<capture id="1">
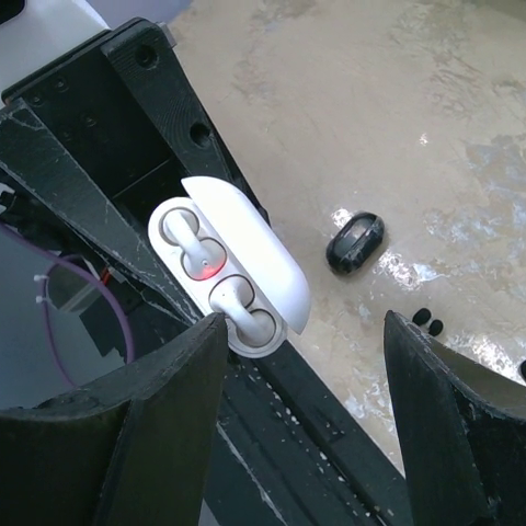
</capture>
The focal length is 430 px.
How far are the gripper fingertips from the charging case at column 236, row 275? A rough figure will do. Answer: 0.03 m.
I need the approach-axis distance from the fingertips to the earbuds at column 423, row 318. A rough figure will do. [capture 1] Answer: 0.13 m.
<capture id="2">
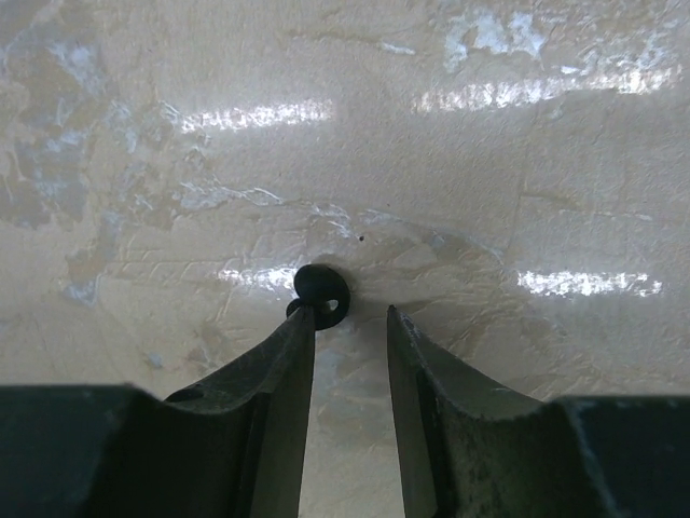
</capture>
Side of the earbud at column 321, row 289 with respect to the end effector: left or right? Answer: Left.
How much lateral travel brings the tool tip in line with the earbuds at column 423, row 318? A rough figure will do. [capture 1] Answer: 0.10 m right.
